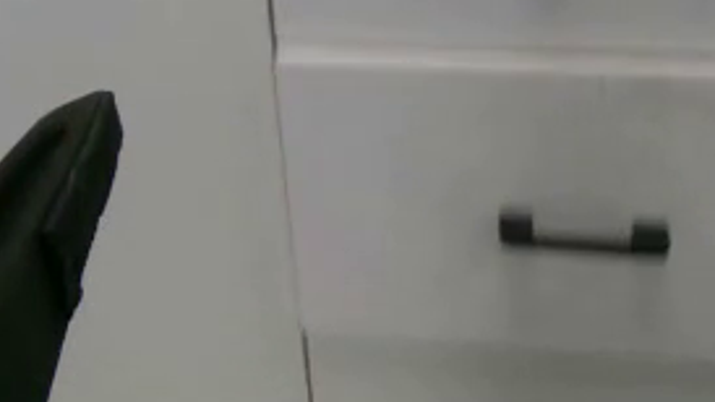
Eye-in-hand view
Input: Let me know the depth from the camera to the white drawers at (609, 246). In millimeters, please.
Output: 506 millimeters
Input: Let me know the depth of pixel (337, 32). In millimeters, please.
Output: 487 millimeters
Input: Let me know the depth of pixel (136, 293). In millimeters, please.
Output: 626 millimeters
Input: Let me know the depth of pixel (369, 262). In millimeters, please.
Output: 571 millimeters
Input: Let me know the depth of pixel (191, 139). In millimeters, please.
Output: 542 millimeters
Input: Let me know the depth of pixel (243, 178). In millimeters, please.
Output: 552 millimeters
